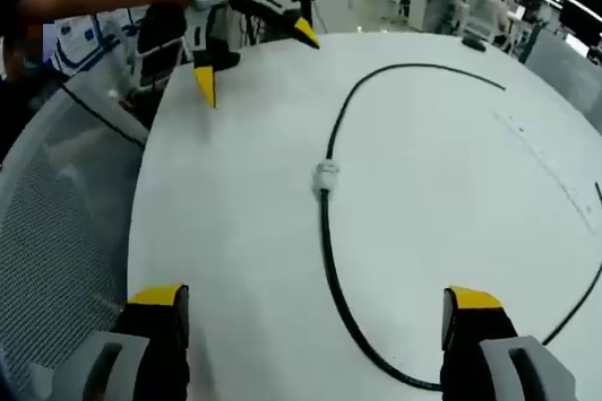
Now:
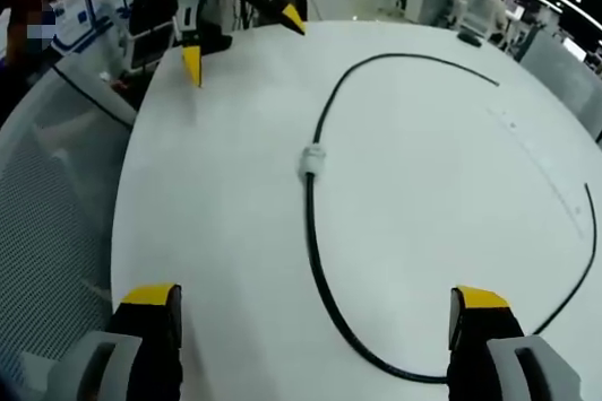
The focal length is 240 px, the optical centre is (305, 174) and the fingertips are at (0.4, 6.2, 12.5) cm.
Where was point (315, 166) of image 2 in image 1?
[329, 181]
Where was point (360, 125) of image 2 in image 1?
[371, 139]
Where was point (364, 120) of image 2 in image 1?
[375, 133]
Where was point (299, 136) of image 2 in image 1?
[312, 151]
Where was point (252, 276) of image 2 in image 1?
[269, 289]
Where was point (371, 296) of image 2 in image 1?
[386, 307]
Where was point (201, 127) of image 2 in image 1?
[216, 145]
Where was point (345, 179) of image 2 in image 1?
[359, 193]
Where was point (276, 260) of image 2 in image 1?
[293, 274]
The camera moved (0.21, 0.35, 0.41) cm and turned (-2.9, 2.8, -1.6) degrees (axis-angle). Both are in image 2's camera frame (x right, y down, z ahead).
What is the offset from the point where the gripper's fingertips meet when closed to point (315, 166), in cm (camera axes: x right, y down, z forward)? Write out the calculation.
Match in image 1: (329, 181)
Lens distortion: small
Without the rotation = (329, 181) rotated by (2.9, -2.8, 1.6) degrees = (317, 169)
Parallax in y = 169 - 166 = 3 px, too small to triangulate
Depth by eye ≈ 22.3 cm
Right of the camera = (x - centre x) * depth / focal length = (315 - 305) * 22.3 / 240 = 0.9 cm
Down from the camera = (y - centre y) * depth / focal length = (166 - 174) * 22.3 / 240 = -0.7 cm
Offset = (right, down, depth) - fingertips = (0.9, -0.7, 22.3) - (0.4, 6.2, 12.5) = (0.5, -6.9, 9.8) cm
If I closed now, would that point be between the fingertips? no
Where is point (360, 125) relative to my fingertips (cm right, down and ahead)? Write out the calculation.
Match in image 1: (371, 139)
Lens distortion: small
Without the rotation = (371, 139) rotated by (2.9, -2.8, 1.6) degrees = (360, 129)
Parallax in y = 129 - 125 = 4 px, too small to triangulate
Depth by eye ≈ 28.2 cm
Right of the camera ≈ 6.6 cm
Down from the camera ≈ -5.9 cm
Offset = (right, down, depth) - fingertips = (6.6, -5.9, 28.2) - (0.4, 6.2, 12.5) = (6.2, -12.1, 15.7) cm
If I closed now, would that point be between the fingertips? no
